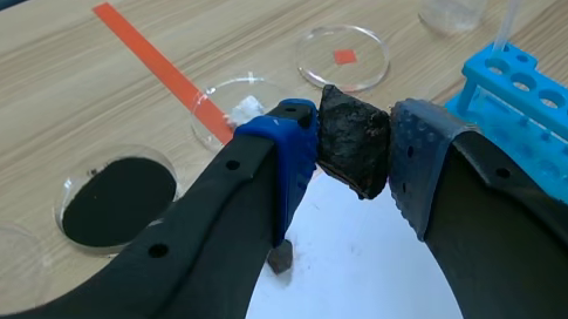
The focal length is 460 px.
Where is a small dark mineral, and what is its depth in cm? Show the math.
Location: (353, 128)
Endpoints: (319, 141), (388, 143)
Size in pixels = √((388 − 319)² + (143 − 141)²) = 69 px
Physical size ≈ 2.1 cm
Distance = focal length × physical size ÷ size in pixels = 460 × 2.1 ÷ 69 = 14.0 cm
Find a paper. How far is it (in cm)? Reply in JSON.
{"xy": [363, 316], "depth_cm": 28.5}
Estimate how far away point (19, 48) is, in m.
0.451
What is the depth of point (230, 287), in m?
0.093
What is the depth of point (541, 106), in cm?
30.9
